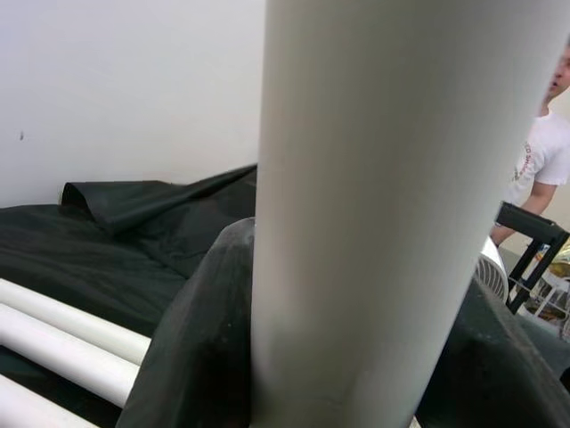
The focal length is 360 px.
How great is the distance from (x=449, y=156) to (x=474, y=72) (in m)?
0.011

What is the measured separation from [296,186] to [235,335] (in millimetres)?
25

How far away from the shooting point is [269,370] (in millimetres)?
58

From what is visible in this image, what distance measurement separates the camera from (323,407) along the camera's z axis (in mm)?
58

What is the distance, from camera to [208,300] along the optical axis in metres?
0.060

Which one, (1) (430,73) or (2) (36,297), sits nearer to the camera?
(1) (430,73)

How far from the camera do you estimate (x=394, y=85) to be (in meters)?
0.044

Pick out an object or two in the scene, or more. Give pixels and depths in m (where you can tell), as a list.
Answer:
- leg (383,196): 0.050 m
- white shirt (539,152)

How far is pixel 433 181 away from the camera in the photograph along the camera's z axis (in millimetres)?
50

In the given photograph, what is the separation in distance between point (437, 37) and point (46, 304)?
1.560 ft

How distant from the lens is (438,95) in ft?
0.147

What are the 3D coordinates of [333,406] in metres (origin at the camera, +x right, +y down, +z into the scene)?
(0.007, 0.031, 0.058)

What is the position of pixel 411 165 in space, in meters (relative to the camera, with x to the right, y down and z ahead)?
(0.016, -0.006, 0.048)

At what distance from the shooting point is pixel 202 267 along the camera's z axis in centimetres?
7.0

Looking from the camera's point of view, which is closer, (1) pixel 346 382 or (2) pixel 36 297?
(1) pixel 346 382

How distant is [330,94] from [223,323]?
0.038m

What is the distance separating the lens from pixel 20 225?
0.581 metres
